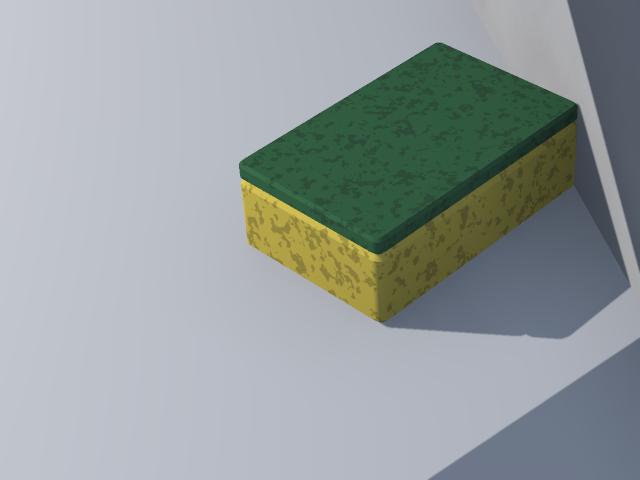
The camera sees the surface at (198,327) at a depth of 47.2 cm.
The sponge seen at (408,178) is at a depth of 46.9 cm.
As the crow flies, the sponge seen at (408,178) to the surface at (531,93) is 5.9 cm.
In camera coordinates, the surface at (479,11) has a depth of 60.0 cm.
The surface at (547,34) has a depth from the camera of 51.6 cm.
As the crow flies, the surface at (479,11) to the surface at (547,34) is 8.7 cm.
Measured from the camera, the surface at (448,207) is 46.4 cm away.
The surface at (325,196) appears at a camera distance of 46.4 cm.
